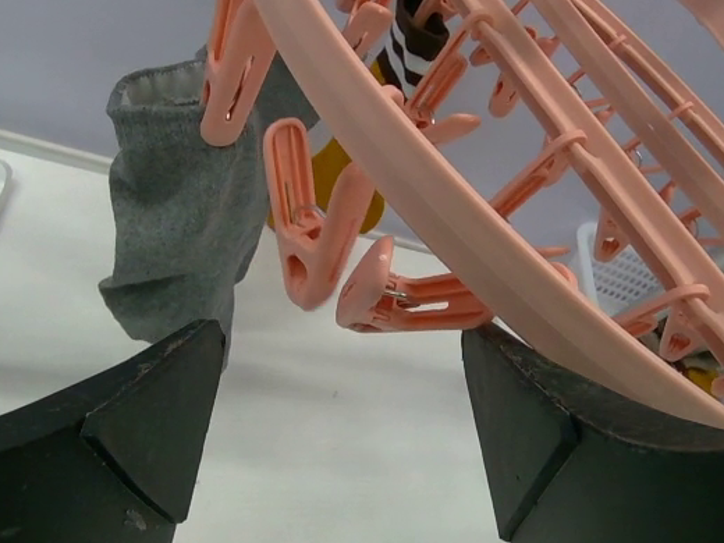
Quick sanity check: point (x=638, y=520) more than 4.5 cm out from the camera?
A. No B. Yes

B

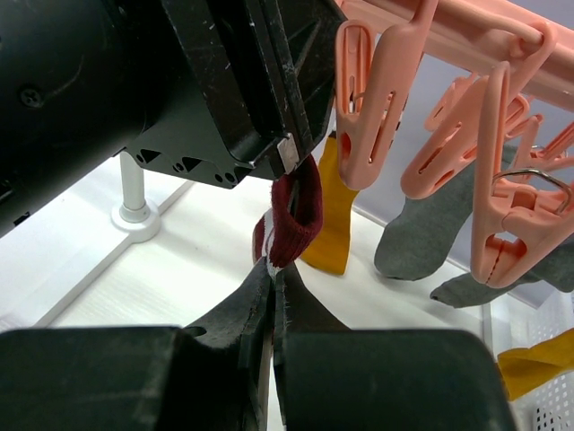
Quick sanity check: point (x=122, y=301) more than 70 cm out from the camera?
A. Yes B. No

B

